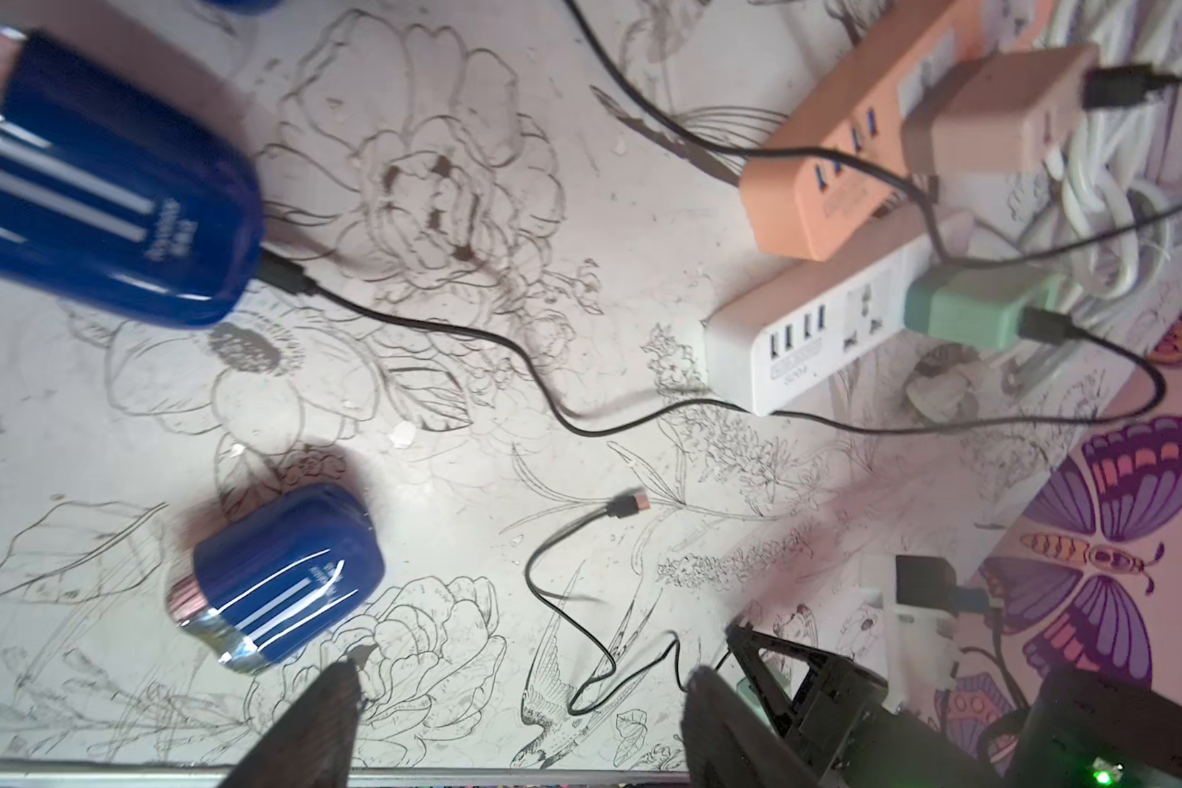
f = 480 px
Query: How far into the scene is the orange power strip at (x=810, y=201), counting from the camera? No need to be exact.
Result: 209 millimetres
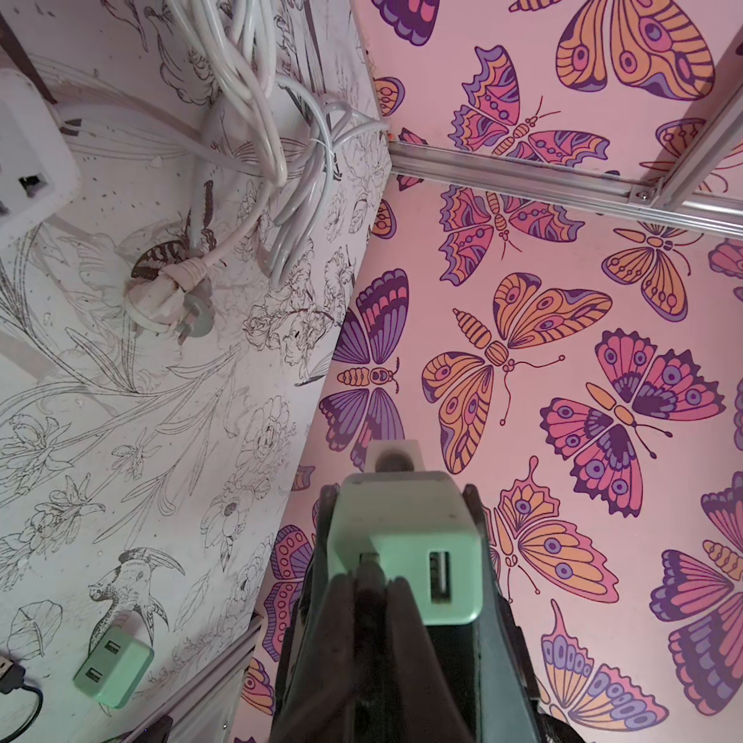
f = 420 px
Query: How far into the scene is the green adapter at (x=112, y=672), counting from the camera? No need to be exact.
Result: 311 millimetres
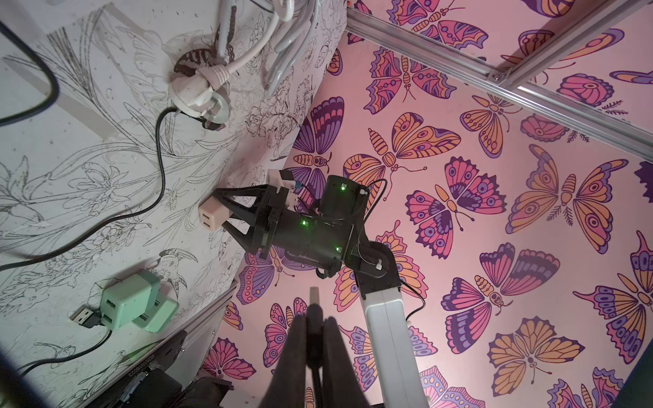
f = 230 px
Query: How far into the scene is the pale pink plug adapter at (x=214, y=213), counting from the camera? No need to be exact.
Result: 320 millimetres
